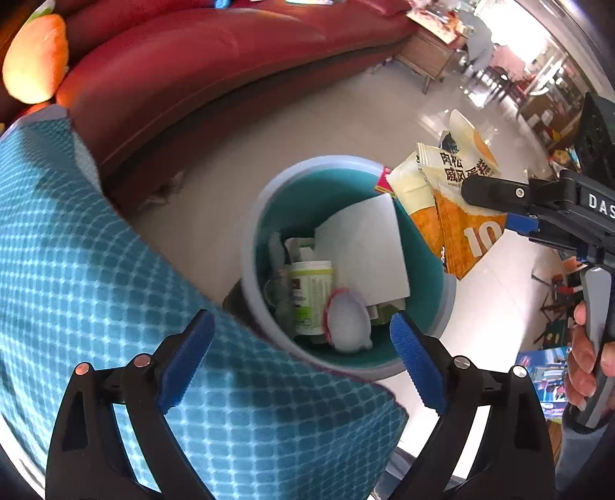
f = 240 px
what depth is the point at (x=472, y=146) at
About 10.6 cm.
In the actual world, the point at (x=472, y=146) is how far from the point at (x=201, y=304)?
About 20.0 cm.
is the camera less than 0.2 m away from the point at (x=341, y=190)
No.
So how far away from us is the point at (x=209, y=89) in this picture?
About 38.4 cm.
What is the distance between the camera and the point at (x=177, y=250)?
About 58.6 cm.
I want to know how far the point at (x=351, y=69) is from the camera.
About 84.9 cm.
